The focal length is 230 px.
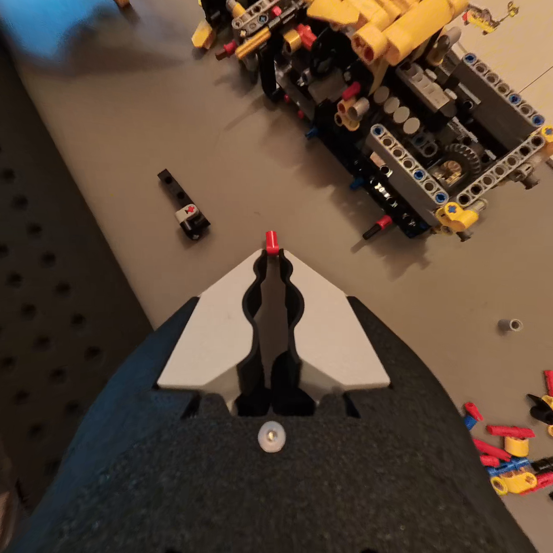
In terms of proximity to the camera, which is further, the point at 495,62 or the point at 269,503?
the point at 495,62

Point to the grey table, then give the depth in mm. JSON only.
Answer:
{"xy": [149, 119], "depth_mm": 175}

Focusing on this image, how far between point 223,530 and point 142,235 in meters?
0.168

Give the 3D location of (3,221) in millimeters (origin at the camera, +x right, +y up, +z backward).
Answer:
(-171, 35, -146)

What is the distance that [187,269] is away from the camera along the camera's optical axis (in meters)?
0.160

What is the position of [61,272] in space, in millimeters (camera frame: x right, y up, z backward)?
(-131, 2, -141)

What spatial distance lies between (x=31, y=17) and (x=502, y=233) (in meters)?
0.396

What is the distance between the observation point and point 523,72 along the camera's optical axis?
0.538 feet

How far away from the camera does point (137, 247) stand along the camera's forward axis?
6.40 inches

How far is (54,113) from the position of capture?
0.178 metres

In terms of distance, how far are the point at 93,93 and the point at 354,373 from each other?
0.855 feet

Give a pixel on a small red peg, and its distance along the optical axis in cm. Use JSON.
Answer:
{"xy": [271, 240], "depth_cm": 15.1}

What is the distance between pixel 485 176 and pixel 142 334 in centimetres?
21.1

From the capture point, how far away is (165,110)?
17.5 centimetres

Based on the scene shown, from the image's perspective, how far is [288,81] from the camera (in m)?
0.163

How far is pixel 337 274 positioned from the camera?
0.156m

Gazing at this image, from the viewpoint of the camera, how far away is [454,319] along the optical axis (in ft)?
0.489

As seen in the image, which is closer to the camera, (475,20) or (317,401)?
(317,401)

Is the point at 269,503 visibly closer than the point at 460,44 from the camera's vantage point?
Yes
